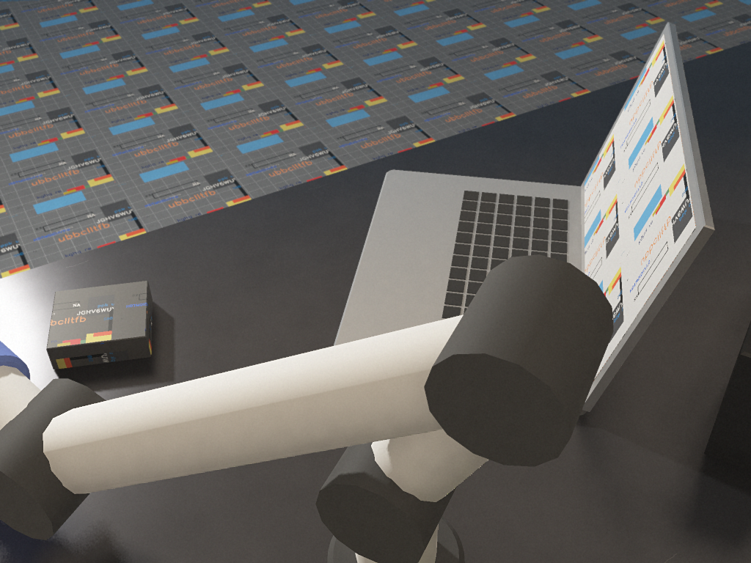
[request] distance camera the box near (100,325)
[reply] Roughly 30.6 inches.
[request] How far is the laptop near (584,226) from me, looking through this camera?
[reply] Roughly 35.0 inches.
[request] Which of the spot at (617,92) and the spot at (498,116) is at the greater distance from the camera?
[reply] The spot at (498,116).
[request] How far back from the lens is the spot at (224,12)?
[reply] Roughly 119.3 inches.
